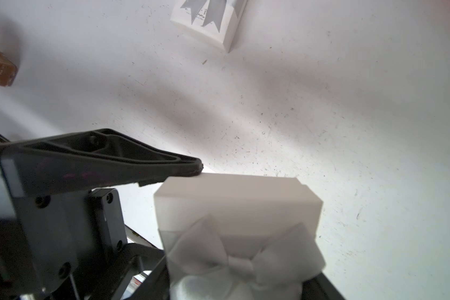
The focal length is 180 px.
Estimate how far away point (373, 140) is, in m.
0.236
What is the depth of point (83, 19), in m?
0.272
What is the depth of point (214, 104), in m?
0.260
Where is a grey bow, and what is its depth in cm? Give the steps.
Pixel: (288, 261)
Edge pixels: (168, 269), (322, 269)
Size in pixels = 322 - 168 = 154 px
True size ≈ 6.3 cm
Depth = focal length * true size / size in pixels = 180 * 6.3 / 154 = 7.4 cm
